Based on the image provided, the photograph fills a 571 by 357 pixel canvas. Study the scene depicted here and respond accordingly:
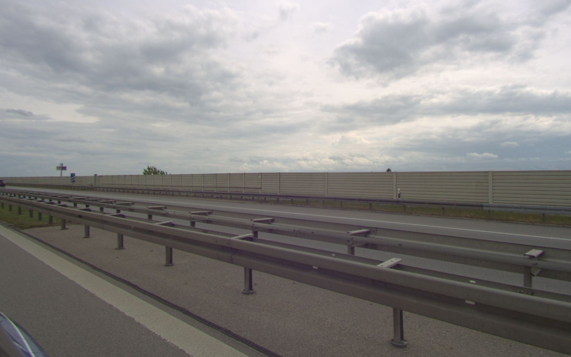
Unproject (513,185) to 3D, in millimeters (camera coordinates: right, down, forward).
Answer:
(10829, 307, 15862)

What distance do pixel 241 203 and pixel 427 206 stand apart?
13.8 m

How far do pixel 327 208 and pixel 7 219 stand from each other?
15.3 meters

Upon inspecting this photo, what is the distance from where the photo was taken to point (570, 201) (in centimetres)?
1448

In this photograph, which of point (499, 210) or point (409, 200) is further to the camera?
point (409, 200)

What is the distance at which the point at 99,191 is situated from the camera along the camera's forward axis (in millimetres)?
46668

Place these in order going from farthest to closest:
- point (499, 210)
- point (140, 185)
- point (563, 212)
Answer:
point (140, 185)
point (499, 210)
point (563, 212)

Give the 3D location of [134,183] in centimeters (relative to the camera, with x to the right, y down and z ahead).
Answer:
(-1873, 57, 4228)

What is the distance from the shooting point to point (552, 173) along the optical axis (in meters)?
14.9

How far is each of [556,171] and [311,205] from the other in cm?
1308

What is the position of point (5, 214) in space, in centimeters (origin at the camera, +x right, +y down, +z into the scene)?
(-1171, 146, 1432)

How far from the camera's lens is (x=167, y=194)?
33998 millimetres

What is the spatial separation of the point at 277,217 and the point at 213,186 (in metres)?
17.7

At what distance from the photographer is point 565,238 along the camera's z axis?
9.56m

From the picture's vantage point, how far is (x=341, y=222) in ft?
43.3

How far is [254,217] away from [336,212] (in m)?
5.71

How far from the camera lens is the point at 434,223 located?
44.4 feet

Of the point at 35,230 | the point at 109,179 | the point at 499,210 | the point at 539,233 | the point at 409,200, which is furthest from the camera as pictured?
the point at 109,179

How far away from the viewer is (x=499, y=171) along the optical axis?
16275mm

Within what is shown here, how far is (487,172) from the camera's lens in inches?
655

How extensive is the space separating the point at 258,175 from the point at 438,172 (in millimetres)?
13682

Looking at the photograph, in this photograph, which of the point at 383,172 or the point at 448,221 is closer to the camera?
the point at 448,221

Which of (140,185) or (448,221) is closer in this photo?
(448,221)
